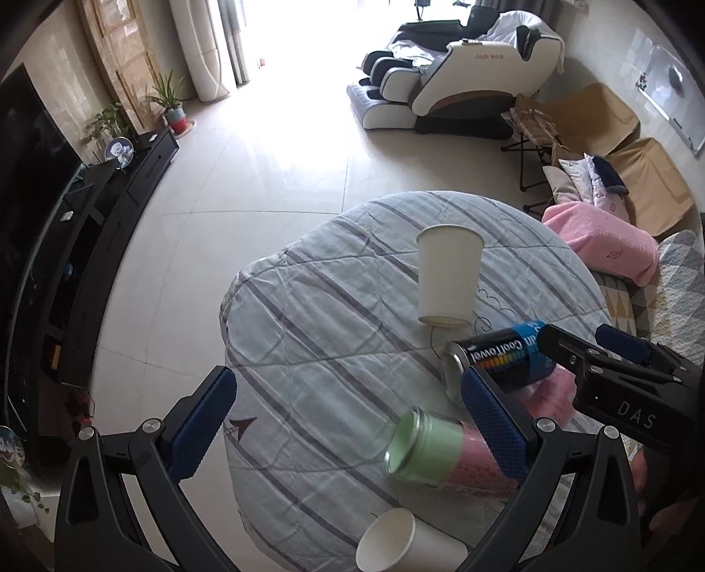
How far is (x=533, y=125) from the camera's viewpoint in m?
1.06

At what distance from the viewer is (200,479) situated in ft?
2.40

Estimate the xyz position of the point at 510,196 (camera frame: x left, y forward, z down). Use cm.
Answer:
(-96.1, 131.6, -54.5)

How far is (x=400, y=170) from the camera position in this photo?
134.0cm

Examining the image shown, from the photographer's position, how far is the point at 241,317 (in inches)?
10.96

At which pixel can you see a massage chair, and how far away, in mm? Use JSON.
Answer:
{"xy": [449, 75], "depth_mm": 1007}

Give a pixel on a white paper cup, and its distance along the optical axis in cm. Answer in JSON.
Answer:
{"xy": [447, 274], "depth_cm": 23.8}

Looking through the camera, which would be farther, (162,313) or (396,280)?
(162,313)

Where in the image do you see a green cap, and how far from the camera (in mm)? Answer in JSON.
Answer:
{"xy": [444, 458], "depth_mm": 166}

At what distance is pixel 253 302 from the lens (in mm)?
280

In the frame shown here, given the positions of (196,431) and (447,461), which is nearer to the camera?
(196,431)

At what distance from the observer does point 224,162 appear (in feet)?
4.44

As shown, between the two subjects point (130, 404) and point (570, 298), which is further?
point (130, 404)

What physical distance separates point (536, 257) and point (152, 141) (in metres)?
1.86

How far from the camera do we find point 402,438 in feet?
0.61

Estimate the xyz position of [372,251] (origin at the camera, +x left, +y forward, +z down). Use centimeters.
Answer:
(-3.0, 30.3, -4.3)

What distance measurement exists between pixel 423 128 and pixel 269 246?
119.8 cm

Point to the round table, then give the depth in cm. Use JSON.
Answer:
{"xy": [308, 317], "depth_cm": 27.0}

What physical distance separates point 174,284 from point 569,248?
1.35 m

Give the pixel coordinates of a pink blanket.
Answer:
(603,241)

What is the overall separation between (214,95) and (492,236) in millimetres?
2438

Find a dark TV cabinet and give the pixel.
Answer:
(88, 246)

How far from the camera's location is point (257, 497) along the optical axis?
0.20 m
